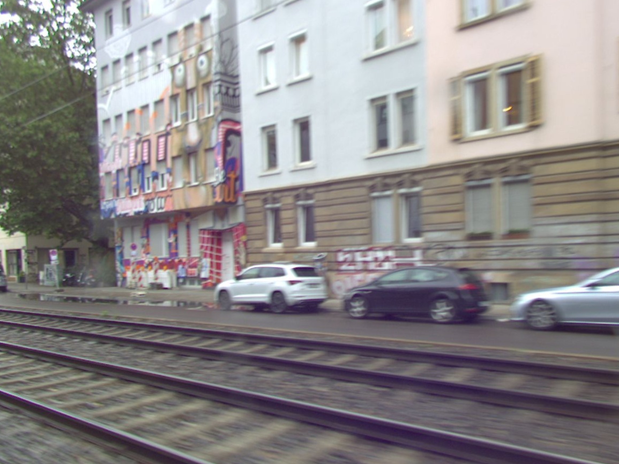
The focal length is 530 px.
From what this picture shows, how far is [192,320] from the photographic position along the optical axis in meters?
14.8

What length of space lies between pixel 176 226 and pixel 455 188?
1880 cm

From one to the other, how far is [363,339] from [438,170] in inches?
373

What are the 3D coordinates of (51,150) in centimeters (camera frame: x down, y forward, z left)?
(-507, 3498, 1654)

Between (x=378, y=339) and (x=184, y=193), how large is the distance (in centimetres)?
2142

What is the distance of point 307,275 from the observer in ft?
56.0

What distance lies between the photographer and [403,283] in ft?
46.1

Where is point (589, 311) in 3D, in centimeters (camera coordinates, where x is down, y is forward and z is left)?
(159, 1082, -575)

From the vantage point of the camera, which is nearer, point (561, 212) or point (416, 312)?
point (416, 312)

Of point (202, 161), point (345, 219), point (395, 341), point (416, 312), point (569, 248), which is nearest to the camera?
point (395, 341)

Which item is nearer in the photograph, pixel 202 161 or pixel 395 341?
pixel 395 341

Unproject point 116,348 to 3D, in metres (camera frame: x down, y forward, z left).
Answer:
(2.08, 9.75, 3.54)

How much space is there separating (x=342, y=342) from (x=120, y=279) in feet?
96.8

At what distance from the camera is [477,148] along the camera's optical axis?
651 inches

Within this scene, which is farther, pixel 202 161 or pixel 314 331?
pixel 202 161

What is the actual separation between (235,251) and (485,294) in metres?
16.3

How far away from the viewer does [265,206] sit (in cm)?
2315

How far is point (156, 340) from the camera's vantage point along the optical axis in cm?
1078

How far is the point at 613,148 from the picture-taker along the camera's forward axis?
14223 mm

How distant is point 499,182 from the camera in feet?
52.9

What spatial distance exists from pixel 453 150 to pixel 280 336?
1011 centimetres

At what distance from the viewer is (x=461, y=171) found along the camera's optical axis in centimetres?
1689

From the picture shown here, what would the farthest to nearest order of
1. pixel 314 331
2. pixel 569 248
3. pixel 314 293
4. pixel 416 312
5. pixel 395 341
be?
1. pixel 314 293
2. pixel 569 248
3. pixel 416 312
4. pixel 314 331
5. pixel 395 341
